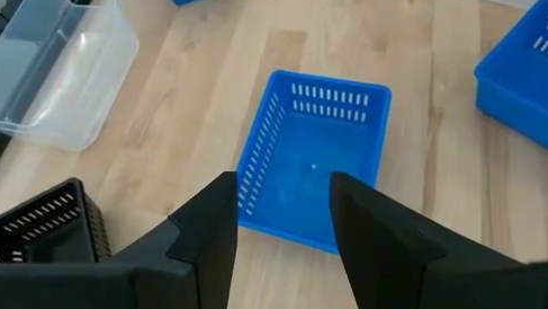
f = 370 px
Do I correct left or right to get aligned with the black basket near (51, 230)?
Left.

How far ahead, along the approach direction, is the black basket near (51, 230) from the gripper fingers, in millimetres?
220 mm.

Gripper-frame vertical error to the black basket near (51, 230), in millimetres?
Down 174 mm.

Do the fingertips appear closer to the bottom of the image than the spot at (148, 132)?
Yes.

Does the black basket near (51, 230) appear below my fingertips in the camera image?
Yes.

